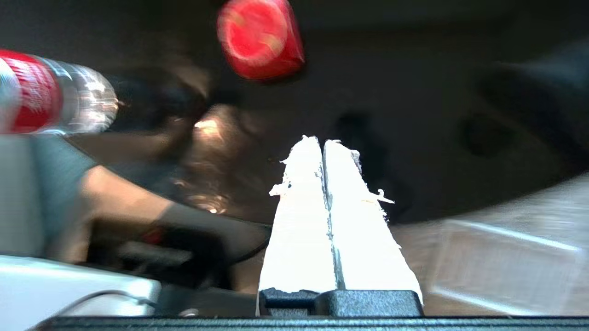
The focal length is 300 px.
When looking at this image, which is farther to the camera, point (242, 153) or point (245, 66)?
point (242, 153)

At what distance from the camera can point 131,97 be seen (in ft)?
0.978

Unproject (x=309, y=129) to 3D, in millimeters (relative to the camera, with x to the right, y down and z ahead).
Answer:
(14, -34, 271)

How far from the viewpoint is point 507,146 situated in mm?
246

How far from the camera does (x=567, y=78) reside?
0.234 meters

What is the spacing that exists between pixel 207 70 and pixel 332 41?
4.75 inches

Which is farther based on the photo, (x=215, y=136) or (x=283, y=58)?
(x=215, y=136)

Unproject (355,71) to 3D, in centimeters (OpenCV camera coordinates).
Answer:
(5.3, -8.4, 26.0)

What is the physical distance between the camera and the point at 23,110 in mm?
209

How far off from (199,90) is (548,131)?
307mm

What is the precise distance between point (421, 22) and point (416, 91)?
57 millimetres

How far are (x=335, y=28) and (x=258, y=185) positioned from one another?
6.24 inches

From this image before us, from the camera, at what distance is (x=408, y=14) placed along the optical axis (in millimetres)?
249

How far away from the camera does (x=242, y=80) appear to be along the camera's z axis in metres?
0.277

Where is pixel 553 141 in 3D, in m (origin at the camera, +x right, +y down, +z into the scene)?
(0.212, -0.021, 0.240)

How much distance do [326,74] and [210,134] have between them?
123 mm

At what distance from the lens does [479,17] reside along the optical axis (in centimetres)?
24.1

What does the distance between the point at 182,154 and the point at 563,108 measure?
1.107 ft

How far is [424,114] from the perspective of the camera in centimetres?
25.5

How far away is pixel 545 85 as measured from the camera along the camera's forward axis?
237 millimetres
